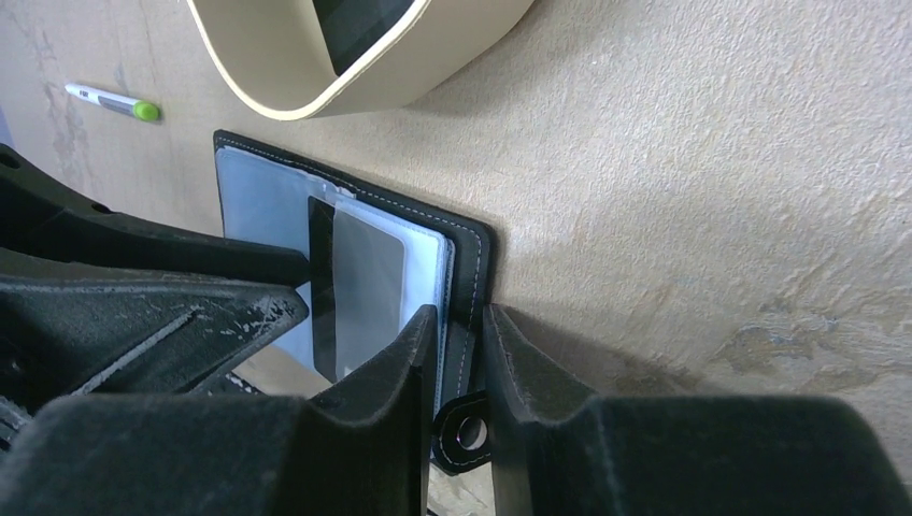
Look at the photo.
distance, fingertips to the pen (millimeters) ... 226
